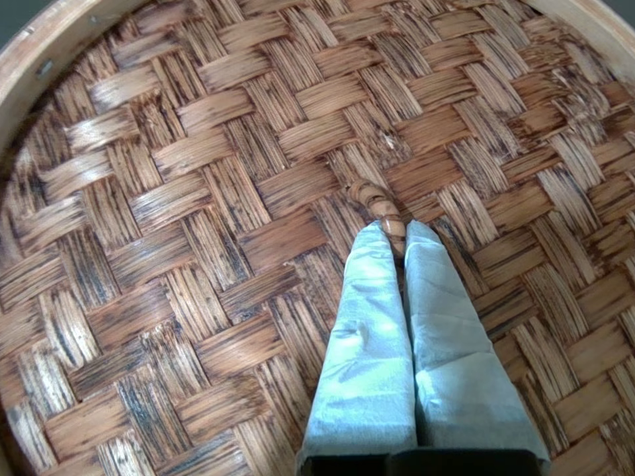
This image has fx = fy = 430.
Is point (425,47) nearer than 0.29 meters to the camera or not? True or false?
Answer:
true
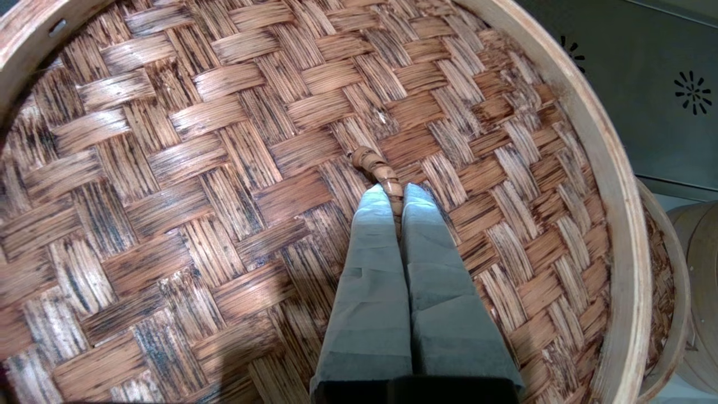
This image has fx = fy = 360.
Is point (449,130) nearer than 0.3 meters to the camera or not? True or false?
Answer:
true
